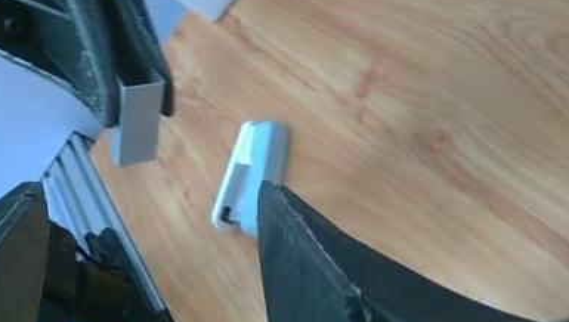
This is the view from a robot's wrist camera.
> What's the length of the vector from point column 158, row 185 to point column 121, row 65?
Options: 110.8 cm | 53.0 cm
53.0 cm
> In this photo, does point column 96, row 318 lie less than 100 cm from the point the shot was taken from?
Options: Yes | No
Yes
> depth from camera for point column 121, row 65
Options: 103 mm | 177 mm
177 mm
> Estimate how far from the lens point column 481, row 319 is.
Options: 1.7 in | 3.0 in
3.0 in
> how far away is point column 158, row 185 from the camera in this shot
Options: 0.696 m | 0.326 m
0.696 m
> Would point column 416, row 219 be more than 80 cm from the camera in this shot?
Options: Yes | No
No
